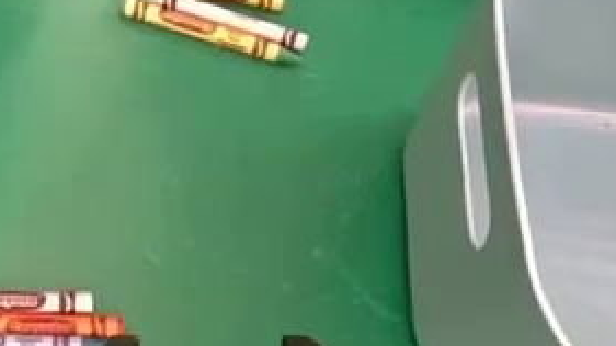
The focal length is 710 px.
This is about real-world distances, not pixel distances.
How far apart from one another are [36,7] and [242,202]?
141mm

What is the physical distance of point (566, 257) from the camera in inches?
13.76

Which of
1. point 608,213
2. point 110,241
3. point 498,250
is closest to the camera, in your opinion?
point 498,250

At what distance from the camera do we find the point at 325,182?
0.339m

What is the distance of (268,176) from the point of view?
333 millimetres

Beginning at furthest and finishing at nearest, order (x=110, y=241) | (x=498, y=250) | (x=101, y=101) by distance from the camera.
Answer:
(x=101, y=101) → (x=110, y=241) → (x=498, y=250)

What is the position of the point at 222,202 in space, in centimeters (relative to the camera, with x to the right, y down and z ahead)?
(-3.9, 1.3, 32.2)

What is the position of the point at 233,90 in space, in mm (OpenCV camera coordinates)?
(-37, -39, 348)

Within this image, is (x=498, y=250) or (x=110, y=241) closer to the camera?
(x=498, y=250)

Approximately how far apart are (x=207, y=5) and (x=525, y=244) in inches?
8.21

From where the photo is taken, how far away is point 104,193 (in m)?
0.310

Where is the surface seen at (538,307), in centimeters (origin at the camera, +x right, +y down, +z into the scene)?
(6.1, 3.7, 20.6)

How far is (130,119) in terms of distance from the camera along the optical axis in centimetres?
32.8

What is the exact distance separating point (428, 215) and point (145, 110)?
0.442ft

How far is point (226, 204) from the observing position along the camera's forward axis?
32.2 centimetres

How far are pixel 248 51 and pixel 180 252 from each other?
0.352 feet

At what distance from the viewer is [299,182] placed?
0.336 metres

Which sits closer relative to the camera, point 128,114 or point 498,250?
point 498,250

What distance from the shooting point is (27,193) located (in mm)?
300

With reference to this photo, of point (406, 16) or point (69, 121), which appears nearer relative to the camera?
point (69, 121)

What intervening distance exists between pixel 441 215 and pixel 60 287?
0.156 m

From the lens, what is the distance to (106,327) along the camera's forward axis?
0.280 metres
